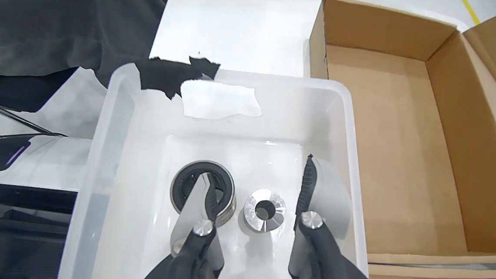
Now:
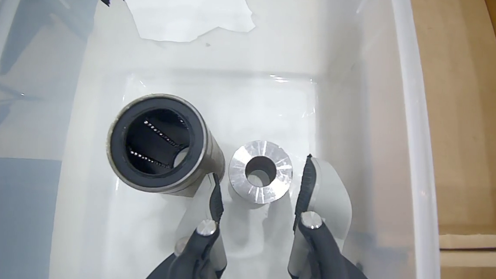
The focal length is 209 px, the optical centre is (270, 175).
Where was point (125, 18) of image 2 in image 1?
[177, 105]
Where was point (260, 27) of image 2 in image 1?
[266, 114]
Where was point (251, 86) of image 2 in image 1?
[256, 146]
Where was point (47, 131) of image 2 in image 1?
[109, 175]
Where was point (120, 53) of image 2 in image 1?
[165, 122]
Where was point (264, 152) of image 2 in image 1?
[268, 198]
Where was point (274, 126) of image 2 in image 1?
[272, 176]
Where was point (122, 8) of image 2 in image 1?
[178, 100]
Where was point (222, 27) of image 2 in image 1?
[241, 113]
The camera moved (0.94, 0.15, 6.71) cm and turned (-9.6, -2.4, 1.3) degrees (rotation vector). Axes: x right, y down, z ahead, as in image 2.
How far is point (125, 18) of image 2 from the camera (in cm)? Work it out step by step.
In image 1: (177, 105)
Lens distortion: too large to triangulate
Estimated depth: about 12.9 cm
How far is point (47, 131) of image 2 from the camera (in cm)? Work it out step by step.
In image 1: (109, 175)
Lens distortion: too large to triangulate
Estimated depth: about 14.1 cm
